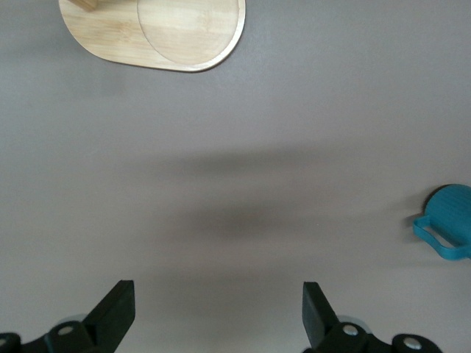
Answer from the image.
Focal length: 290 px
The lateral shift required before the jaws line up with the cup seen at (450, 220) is 27.7 cm to the right.
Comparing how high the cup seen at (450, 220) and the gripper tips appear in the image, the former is higher.
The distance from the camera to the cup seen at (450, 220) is 35.4 cm.
